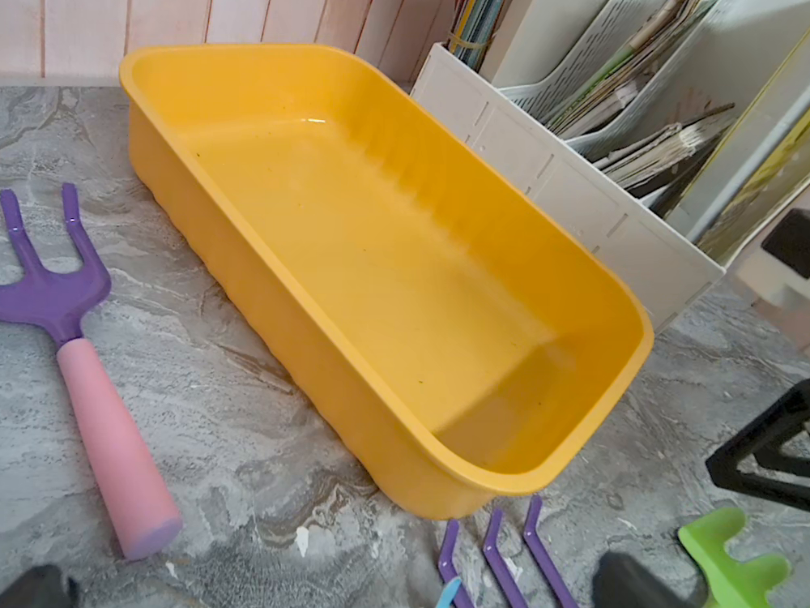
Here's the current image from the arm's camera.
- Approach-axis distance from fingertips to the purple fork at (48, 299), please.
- ~190mm.
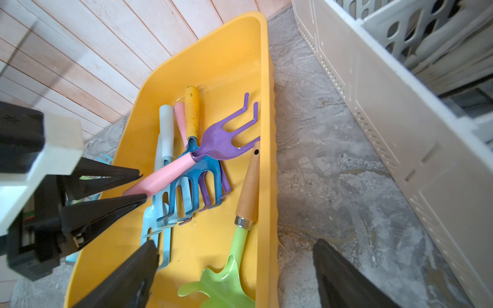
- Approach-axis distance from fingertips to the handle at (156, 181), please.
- ~114mm.
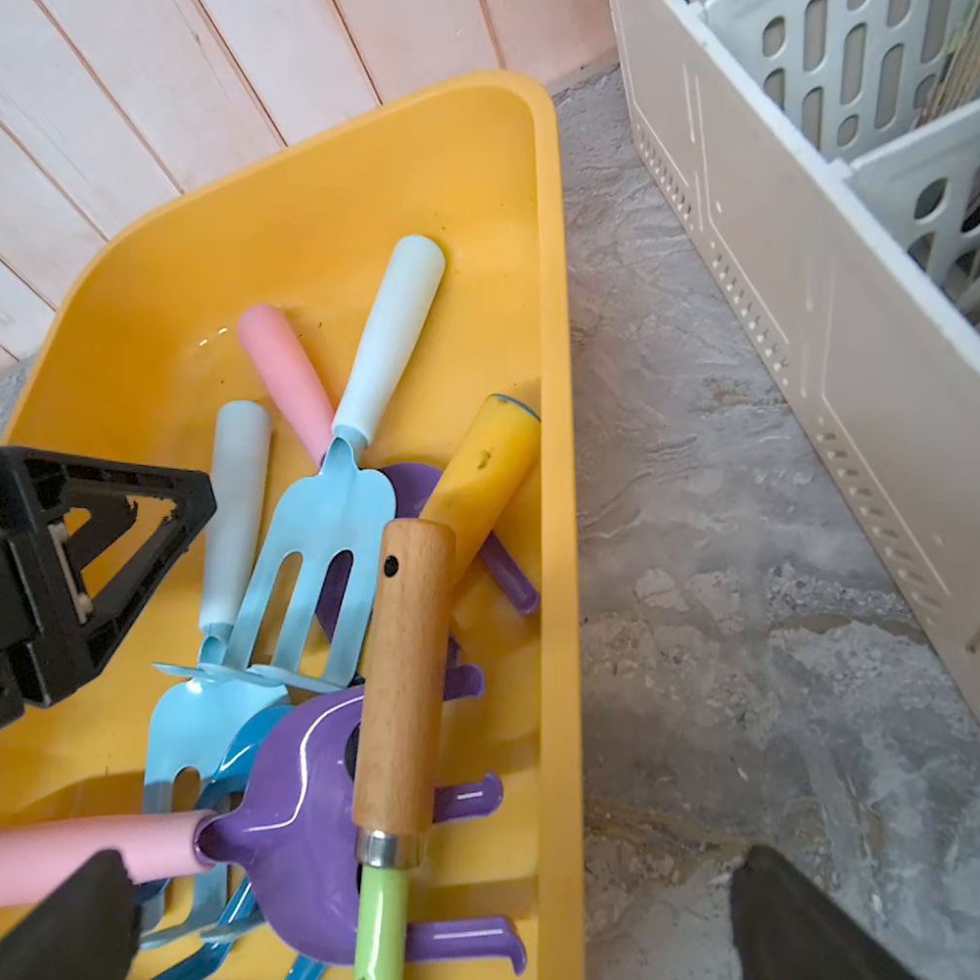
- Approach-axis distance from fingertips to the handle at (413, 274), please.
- ~240mm.
